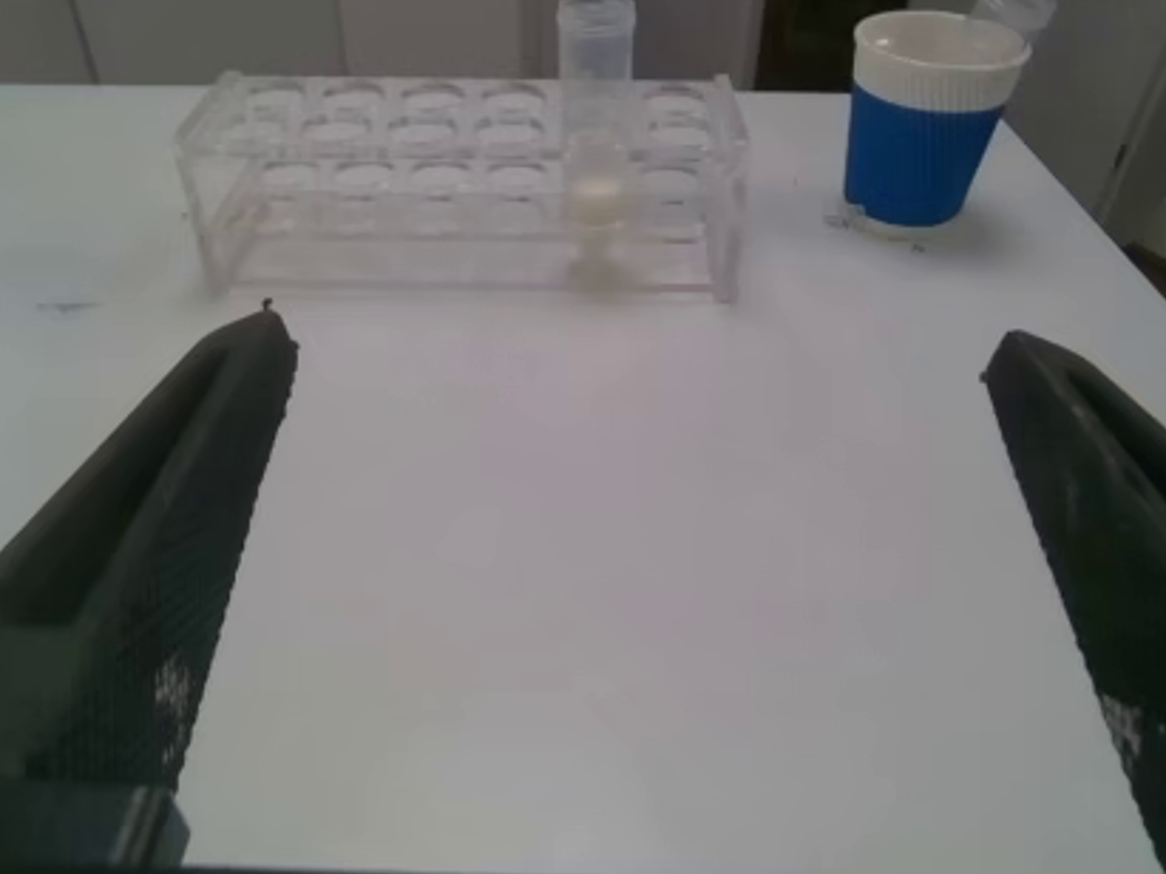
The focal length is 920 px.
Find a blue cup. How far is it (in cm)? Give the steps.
Location: (940, 61)
Opposite edges: (929, 227), (944, 12)
Size in the image = √((944 - 929)² + (227 - 12)²) = 216 px
Real size ≈ 10.4 cm
Depth = focal length · real size / size in the image = 920 · 10.4 / 216 = 44.3 cm
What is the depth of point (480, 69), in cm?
116.3
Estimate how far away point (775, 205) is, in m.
0.484
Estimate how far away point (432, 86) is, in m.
0.429
